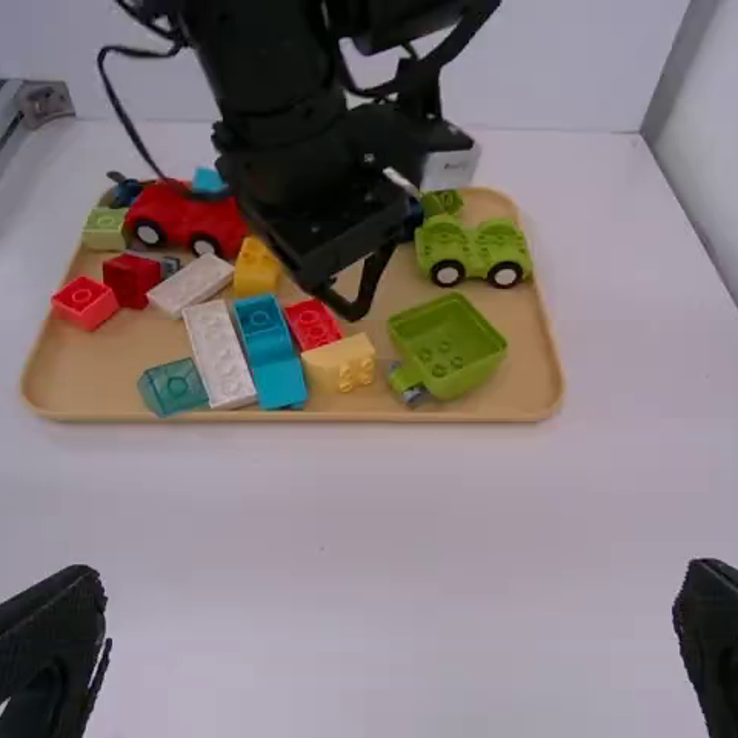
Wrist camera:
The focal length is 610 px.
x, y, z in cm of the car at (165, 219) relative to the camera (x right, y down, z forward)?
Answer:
(-18.4, -12.8, 48.8)
